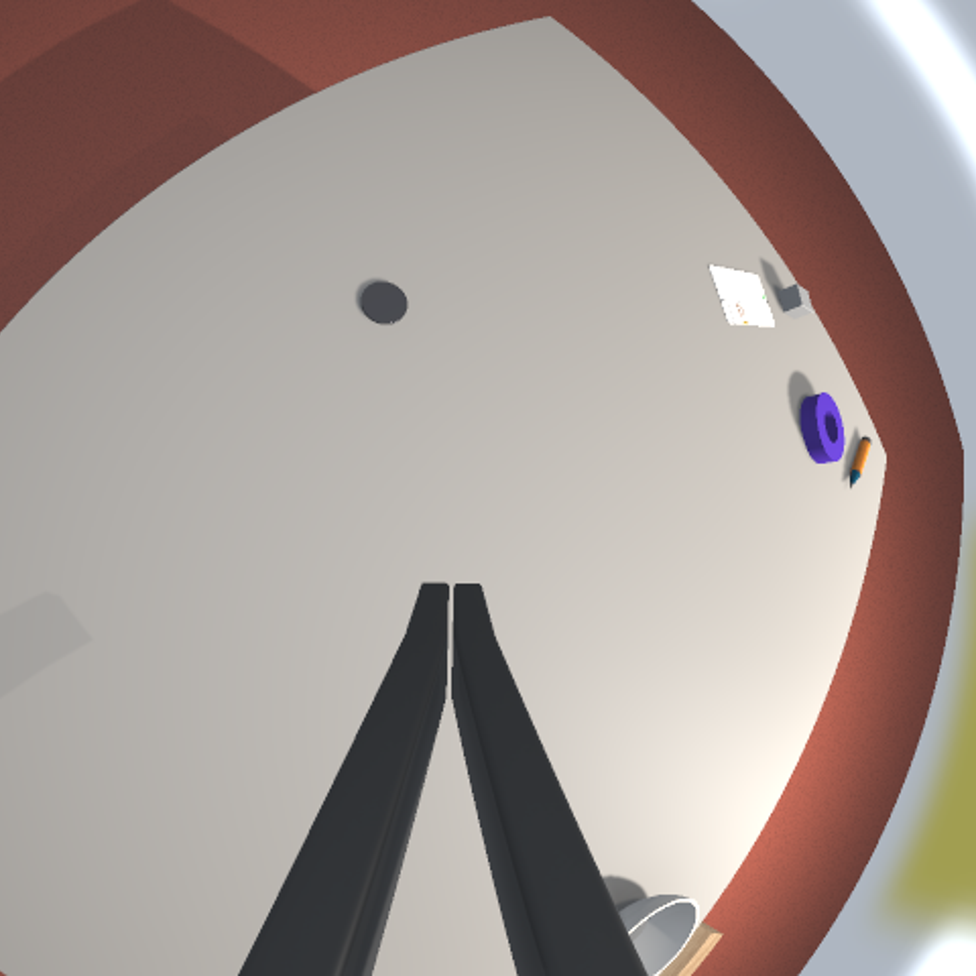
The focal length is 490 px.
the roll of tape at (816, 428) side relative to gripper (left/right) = Right
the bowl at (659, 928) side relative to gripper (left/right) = Right
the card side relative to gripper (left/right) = Right
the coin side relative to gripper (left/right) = Left
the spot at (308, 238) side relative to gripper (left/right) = Left
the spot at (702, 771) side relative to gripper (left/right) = Right
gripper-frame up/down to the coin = Up by 6 centimeters
